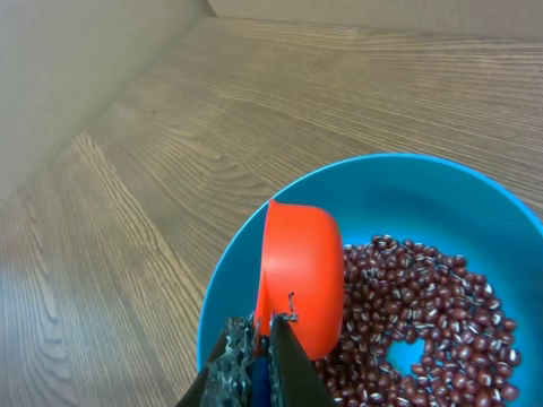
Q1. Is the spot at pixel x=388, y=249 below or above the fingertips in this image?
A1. above

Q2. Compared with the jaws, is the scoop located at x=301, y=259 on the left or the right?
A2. right

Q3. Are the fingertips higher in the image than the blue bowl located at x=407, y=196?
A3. no

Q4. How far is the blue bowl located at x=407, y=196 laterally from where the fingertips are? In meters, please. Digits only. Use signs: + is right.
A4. 0.080

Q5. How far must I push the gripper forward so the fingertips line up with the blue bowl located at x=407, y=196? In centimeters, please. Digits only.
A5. 12.2

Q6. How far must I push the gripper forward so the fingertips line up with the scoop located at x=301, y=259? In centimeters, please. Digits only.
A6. 3.5

